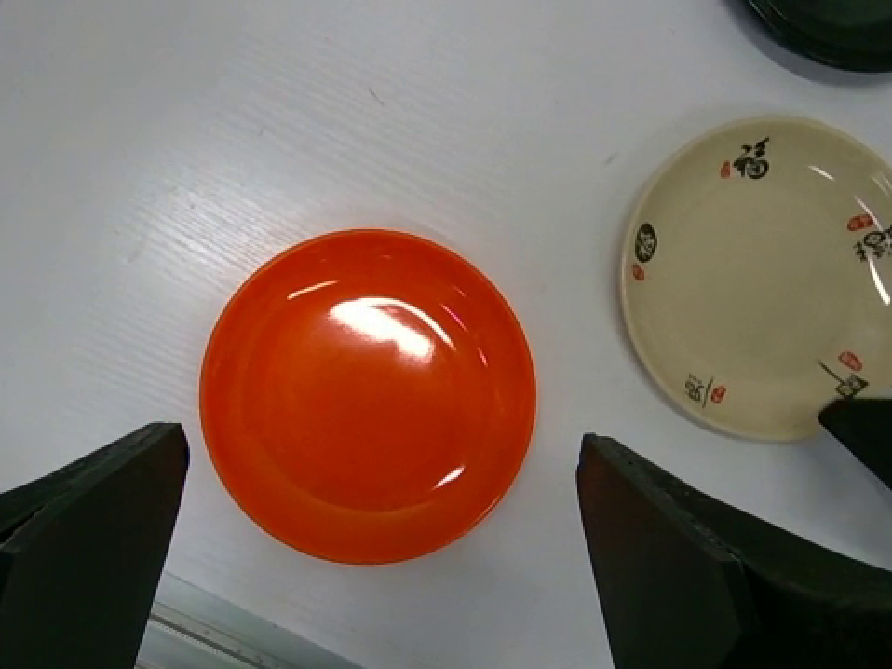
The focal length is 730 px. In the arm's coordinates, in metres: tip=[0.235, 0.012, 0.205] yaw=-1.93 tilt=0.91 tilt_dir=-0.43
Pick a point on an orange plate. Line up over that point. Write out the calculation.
Orange plate: pixel (367, 394)
Where the gripper would land: (362, 412)
Error right in the image: about 0.002 m
Error up in the image: about 0.008 m
Image right, in the arm's axes = (cos(yaw), sin(yaw)) = (cos(-1.93), sin(-1.93)) = (-0.352, -0.936)
Image up, in the arm's axes = (-sin(yaw), cos(yaw)) = (0.936, -0.352)
Move = error right * image right + error up * image up = 0.002 * (-0.352, -0.936) + 0.008 * (0.936, -0.352) = (0.007, -0.005) m
Target = tip + move = (0.235, 0.012) + (0.007, -0.005) = (0.242, 0.007) m
Distance to move = sqrt(0.007^2 + (-0.005)^2) = 0.009 m
Lined up already (within 0.02 m)? 0.009 < 0.02, so yes
